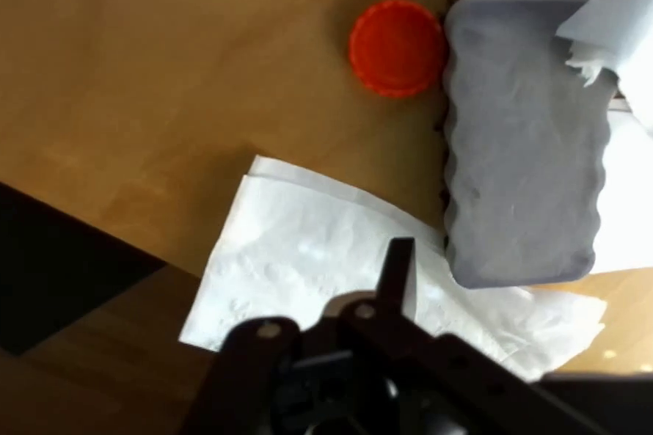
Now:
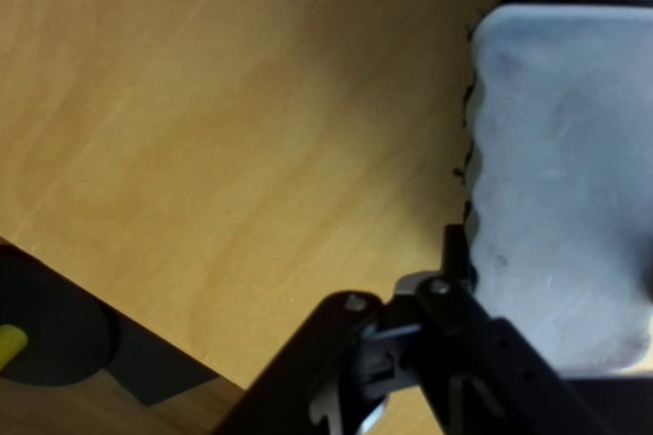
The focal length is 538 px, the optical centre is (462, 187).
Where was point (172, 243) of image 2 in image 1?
out of view
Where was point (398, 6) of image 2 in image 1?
out of view
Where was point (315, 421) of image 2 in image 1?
on the gripper
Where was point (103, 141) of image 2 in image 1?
out of view
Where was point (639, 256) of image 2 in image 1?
moved
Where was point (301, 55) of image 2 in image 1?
out of view
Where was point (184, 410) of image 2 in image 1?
[66, 352]
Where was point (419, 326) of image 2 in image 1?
on the gripper
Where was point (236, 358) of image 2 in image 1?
out of view
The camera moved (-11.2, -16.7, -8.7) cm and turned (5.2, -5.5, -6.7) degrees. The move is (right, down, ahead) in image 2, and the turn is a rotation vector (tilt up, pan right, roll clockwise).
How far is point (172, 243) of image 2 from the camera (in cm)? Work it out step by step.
In image 1: out of view, so can't triangulate
Depth ≈ 21.1 cm
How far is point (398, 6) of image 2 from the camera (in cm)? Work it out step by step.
In image 1: out of view, so can't triangulate
Depth ≈ 17.4 cm
